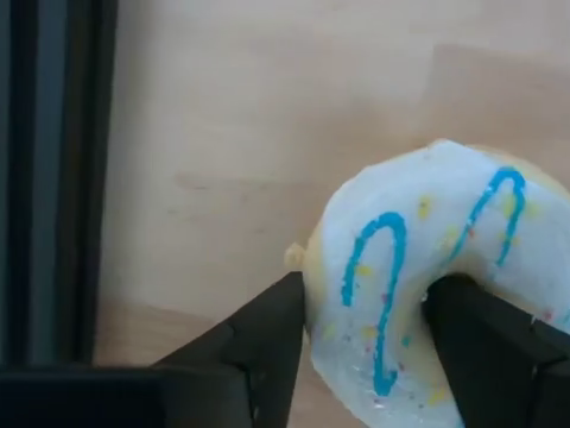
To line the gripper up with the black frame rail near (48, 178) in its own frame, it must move 3.1 cm up.
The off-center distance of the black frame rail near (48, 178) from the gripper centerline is 8.5 cm left.
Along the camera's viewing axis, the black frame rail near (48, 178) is 9.9 cm out.
